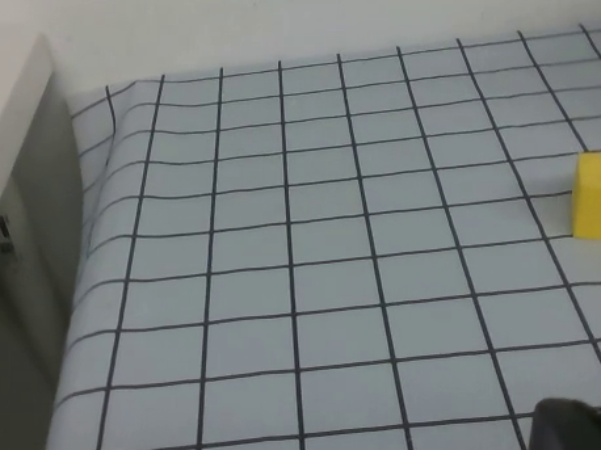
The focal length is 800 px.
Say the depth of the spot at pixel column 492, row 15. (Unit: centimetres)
69.3 cm

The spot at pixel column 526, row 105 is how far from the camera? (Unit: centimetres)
60.7 cm

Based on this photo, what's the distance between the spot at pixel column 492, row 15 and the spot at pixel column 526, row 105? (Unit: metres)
0.124 m

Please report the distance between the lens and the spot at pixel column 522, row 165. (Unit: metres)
0.545 m

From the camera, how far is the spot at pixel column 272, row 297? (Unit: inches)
18.3 in

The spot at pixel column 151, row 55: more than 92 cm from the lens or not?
no

